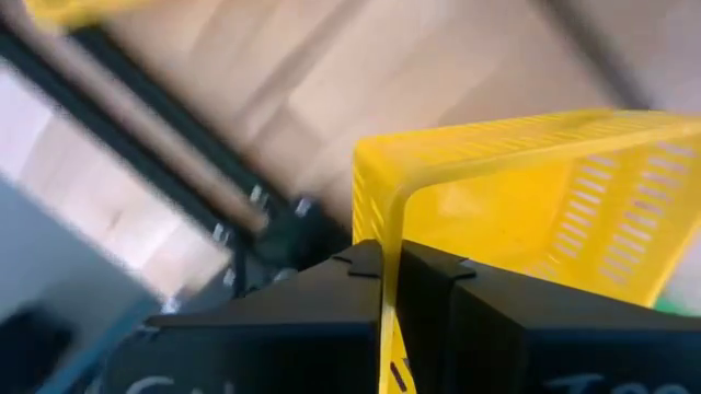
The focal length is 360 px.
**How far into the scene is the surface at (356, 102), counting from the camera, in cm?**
Approximately 27.1 centimeters

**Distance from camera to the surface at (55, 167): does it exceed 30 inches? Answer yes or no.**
No

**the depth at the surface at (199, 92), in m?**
Approximately 0.280 meters

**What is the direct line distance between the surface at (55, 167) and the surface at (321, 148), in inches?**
Approximately 9.5 inches

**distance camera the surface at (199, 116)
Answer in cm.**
Approximately 28.7 centimeters

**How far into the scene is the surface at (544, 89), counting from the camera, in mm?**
Approximately 255 millimeters

